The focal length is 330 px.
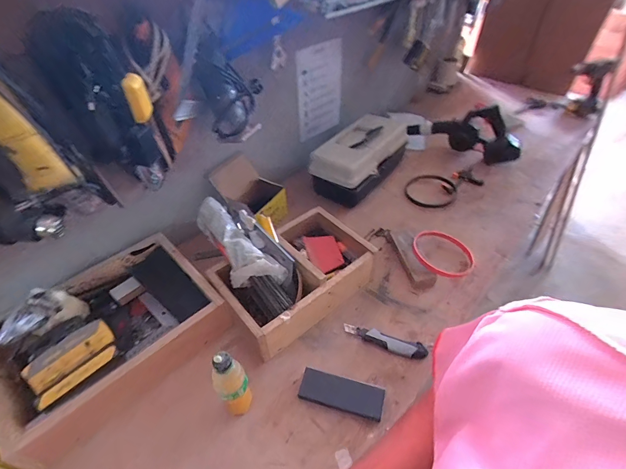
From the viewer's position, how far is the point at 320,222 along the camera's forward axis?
857 millimetres

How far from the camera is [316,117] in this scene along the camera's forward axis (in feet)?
3.705

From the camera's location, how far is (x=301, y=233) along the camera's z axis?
2.892 feet

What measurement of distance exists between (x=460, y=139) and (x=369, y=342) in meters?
0.857

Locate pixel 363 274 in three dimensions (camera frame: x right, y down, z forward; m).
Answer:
(0.112, 0.089, 0.736)

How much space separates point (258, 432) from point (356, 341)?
0.264m

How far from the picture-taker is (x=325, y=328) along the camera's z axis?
0.751m

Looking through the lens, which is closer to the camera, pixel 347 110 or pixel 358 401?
pixel 358 401

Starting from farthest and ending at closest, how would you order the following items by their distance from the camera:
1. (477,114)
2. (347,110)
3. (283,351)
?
(347,110), (477,114), (283,351)

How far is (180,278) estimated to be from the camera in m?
0.760

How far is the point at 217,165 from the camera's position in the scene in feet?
3.036

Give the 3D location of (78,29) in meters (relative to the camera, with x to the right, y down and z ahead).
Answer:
(-0.349, -0.306, 0.490)

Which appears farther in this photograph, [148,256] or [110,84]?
[148,256]

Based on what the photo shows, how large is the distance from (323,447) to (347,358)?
6.90 inches

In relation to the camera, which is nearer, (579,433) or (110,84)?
(579,433)

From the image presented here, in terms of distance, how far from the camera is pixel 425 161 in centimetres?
125.3

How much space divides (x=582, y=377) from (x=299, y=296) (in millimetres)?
567

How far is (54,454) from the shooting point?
57.2 cm

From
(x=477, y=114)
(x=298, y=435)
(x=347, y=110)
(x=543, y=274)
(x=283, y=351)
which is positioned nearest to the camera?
(x=298, y=435)

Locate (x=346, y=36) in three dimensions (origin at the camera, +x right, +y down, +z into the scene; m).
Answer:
(0.107, -0.639, 1.063)

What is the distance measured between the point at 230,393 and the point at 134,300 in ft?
1.142

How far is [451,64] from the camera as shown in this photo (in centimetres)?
158.9

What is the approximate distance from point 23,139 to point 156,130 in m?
0.234
